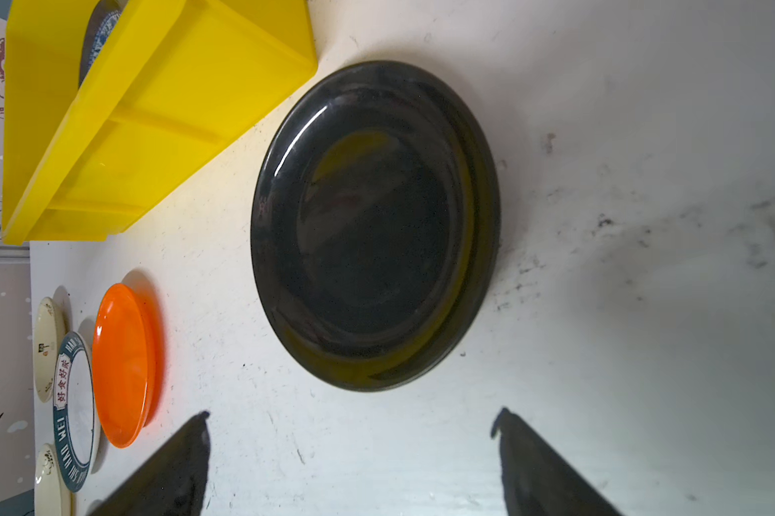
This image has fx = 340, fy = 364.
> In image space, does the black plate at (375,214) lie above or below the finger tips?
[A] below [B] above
B
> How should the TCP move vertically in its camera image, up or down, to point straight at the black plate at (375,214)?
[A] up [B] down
A
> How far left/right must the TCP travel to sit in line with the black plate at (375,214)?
right 1.0 cm
